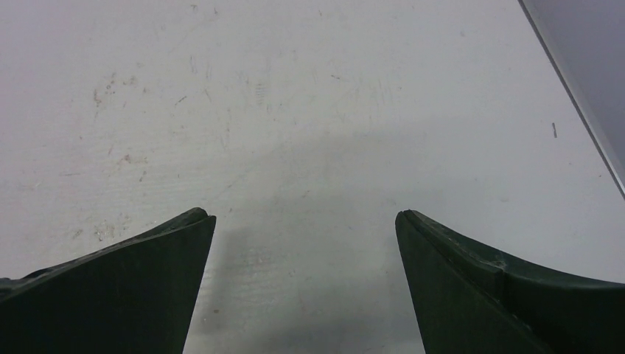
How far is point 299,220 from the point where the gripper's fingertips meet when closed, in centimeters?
4.1

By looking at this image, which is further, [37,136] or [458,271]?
[37,136]

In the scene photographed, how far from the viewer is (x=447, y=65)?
0.247m

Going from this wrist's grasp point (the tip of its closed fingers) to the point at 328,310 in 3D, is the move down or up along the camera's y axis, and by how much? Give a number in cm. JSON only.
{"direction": "down", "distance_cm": 5.4}

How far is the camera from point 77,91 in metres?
0.207

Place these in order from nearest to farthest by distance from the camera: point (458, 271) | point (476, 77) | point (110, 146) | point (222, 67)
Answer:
point (458, 271) < point (110, 146) < point (222, 67) < point (476, 77)

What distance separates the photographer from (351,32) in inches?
9.84

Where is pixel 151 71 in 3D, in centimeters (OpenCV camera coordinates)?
(-10.9, -7.2, 21.9)

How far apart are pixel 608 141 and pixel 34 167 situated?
398 mm

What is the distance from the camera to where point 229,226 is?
0.184 meters

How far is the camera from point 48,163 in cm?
18.7

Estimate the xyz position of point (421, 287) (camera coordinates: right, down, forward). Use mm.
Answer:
(42, 42, 120)

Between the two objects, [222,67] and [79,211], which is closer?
[79,211]

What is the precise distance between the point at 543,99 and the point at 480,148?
77mm

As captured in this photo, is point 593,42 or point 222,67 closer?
point 222,67

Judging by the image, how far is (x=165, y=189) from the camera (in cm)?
18.8

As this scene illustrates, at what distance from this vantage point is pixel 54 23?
22.5 centimetres

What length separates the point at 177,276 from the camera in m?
0.112

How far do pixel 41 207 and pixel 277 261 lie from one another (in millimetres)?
136

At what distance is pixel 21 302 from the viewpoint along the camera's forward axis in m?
0.052

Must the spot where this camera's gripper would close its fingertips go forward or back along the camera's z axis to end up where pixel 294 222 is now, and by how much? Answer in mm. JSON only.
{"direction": "forward", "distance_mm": 39}

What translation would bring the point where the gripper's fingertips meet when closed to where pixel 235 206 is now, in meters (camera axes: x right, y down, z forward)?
(-0.041, 0.000, 0.039)

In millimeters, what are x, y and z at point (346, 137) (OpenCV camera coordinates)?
(24, -26, 214)

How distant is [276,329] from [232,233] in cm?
5.7

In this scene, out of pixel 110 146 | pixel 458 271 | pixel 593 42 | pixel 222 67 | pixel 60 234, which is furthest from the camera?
pixel 593 42

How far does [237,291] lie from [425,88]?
18.9cm

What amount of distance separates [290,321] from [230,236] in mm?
57
